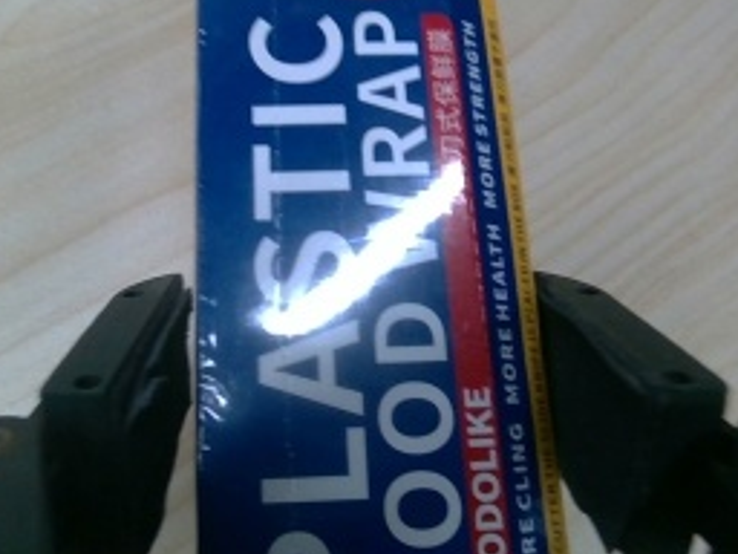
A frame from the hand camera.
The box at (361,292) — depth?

Roughly 85 mm.

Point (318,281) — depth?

Roughly 84 mm.

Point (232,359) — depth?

Roughly 80 mm.

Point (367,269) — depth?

Roughly 86 mm.

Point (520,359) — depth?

Roughly 83 mm.

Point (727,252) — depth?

Roughly 170 mm.

